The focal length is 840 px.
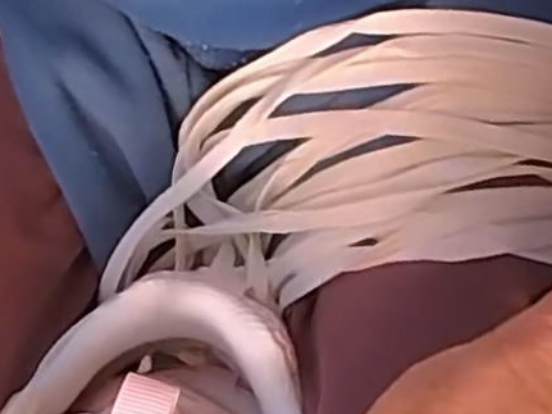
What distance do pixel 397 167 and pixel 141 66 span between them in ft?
0.351

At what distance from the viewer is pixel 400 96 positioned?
0.286 meters

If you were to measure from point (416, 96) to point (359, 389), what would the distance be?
98 millimetres

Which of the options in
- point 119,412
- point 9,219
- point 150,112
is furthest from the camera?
point 150,112

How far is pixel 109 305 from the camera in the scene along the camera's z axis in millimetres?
270

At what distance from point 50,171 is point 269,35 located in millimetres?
93

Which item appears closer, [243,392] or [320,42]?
[320,42]

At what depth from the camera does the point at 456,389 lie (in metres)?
0.179

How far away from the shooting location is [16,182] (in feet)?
0.947

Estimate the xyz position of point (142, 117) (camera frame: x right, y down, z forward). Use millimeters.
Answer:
(-52, -35, 323)

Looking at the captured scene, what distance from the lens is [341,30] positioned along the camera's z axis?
28.8 centimetres

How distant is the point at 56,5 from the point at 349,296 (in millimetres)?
147

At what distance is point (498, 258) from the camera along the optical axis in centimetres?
27.8

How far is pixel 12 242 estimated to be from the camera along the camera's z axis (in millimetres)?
276

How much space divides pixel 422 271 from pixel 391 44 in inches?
3.02

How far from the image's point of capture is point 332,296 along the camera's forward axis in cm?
28.8

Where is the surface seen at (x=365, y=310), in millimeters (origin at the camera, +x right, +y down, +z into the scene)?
(29, 33, 274)

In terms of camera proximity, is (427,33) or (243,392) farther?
(243,392)

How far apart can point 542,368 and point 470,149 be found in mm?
124

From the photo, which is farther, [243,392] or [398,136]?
[243,392]

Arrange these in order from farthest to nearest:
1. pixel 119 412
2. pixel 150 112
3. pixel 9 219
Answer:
pixel 150 112 → pixel 9 219 → pixel 119 412

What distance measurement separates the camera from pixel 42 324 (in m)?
0.288

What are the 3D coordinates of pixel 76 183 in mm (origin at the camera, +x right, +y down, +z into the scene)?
(-74, -9, 309)
